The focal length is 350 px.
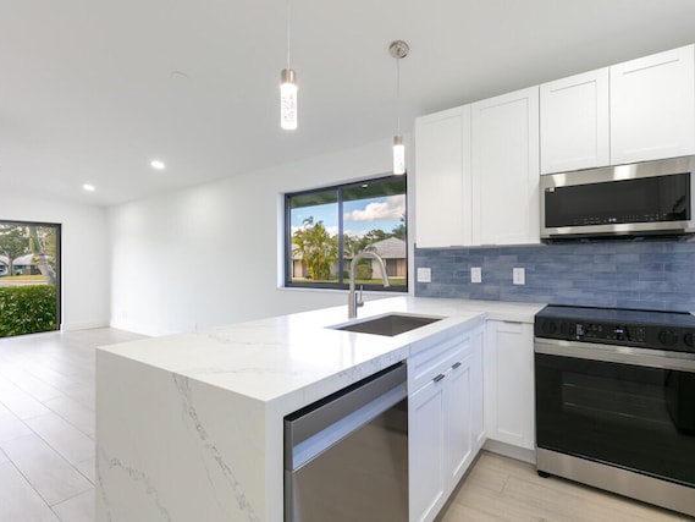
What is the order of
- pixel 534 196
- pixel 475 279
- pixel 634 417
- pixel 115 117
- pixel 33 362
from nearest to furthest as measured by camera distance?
pixel 634 417, pixel 534 196, pixel 475 279, pixel 115 117, pixel 33 362

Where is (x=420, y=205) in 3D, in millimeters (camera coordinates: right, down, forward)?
(578, -430, 2731)

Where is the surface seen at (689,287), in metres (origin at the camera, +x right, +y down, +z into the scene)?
(2.03, 0.16, 2.00)

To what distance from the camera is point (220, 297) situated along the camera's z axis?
5071mm

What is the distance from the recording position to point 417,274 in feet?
10.4

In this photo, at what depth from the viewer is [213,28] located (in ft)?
7.13

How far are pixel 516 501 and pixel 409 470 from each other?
0.91m

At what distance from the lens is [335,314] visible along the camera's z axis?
216cm

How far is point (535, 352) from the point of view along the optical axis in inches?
78.3

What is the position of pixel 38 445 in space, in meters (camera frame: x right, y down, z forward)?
(-2.14, 1.28, 2.55)

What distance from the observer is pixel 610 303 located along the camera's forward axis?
2238 millimetres

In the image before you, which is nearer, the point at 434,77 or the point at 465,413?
the point at 465,413

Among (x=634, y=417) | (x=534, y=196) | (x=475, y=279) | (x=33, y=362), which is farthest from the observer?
(x=33, y=362)

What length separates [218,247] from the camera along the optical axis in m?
5.13

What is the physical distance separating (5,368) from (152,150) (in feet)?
10.5

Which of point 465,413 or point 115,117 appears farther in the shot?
point 115,117

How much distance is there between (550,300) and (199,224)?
4771 mm

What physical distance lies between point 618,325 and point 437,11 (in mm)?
1913

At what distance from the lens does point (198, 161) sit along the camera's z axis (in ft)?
14.6

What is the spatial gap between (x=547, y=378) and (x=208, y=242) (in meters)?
4.69

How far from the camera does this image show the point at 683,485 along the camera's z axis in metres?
1.61

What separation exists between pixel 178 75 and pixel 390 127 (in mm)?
1734
